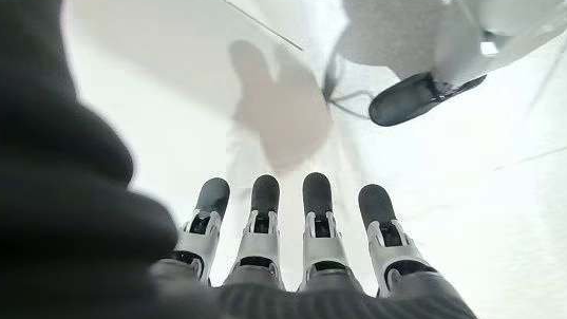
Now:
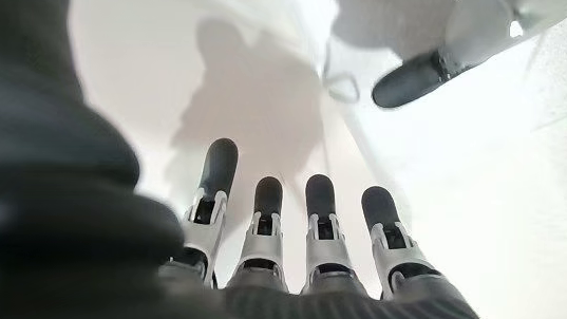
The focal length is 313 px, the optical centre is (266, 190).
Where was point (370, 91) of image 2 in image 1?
[367, 107]
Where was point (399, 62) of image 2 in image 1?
[396, 81]
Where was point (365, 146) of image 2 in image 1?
[356, 157]
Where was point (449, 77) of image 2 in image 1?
[441, 98]
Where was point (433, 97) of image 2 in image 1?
[426, 117]
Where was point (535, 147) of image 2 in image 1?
[520, 178]
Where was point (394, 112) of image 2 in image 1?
[390, 130]
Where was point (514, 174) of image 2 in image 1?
[497, 202]
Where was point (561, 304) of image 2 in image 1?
out of view
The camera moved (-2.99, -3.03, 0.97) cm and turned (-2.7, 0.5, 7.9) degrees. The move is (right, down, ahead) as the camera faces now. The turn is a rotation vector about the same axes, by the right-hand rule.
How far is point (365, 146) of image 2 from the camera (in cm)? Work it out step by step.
In image 1: (356, 157)
Lens distortion: small
With the camera's turn undone = (356, 157) rotated by (2.7, -0.5, -7.9) degrees = (347, 130)
Parallax in x = 347 - 365 = -18 px
Pixels from centre = 347 - 266 = 81 px
Depth = (focal length × move right - pixels from centre × move ahead) / parallax = (313 × (-2.99) - 81 × 0.97) / (-18) = (-935.87 - 78.57) / (-18) = -1014.44 / (-18) = 56.4 cm
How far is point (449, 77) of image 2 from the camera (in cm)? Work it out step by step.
In image 1: (441, 98)
Lens distortion: small
With the camera's turn undone = (441, 98) rotated by (2.7, -0.5, -7.9) degrees = (425, 59)
Parallax in x = 425 - 449 = -24 px
Pixels from centre = 425 - 266 = 159 px
Depth = (focal length × move right - pixels from centre × move ahead) / parallax = (313 × (-2.99) - 159 × 0.97) / (-24) = (-935.87 - 154.23) / (-24) = -1090.1 / (-24) = 45.4 cm
